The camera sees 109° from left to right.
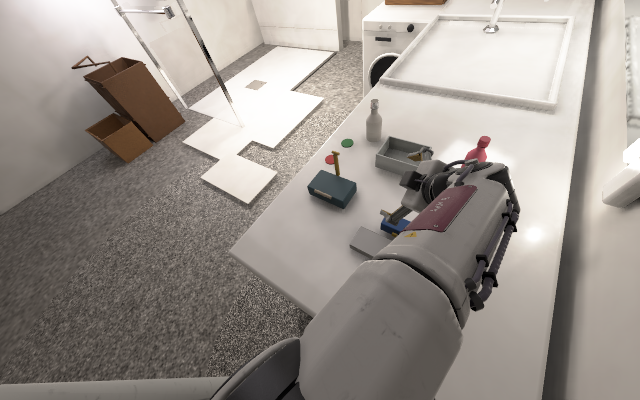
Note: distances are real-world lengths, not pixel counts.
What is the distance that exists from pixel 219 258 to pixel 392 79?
1.716 meters

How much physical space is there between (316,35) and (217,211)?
10.780 feet

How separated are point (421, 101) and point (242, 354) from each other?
68.55 inches

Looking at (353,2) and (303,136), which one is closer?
(303,136)

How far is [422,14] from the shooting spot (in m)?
1.871

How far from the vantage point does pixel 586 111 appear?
100.6 centimetres

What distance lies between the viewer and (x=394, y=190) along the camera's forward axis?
85.6cm

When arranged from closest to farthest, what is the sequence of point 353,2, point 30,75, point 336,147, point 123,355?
point 336,147
point 123,355
point 30,75
point 353,2

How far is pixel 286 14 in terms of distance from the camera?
3723 mm

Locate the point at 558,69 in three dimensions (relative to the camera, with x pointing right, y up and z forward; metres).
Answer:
(1.107, 0.605, 1.072)

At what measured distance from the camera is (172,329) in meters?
1.551

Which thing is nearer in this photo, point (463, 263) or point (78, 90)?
point (463, 263)

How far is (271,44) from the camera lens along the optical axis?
14.208 feet

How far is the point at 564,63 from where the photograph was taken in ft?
3.567

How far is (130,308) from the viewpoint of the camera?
1687 mm

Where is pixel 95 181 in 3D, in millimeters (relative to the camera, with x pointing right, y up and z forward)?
(-2604, 215, 2681)

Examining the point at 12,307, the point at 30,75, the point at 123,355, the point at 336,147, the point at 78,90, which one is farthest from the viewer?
the point at 78,90

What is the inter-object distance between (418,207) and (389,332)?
0.322m

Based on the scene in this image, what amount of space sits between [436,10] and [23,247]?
169.91 inches

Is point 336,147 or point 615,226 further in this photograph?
point 336,147

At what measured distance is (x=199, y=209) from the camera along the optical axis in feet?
7.078

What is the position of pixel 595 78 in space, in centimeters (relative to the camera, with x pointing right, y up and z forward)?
(127.2, 56.1, 106.7)

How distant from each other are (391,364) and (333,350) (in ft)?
0.100
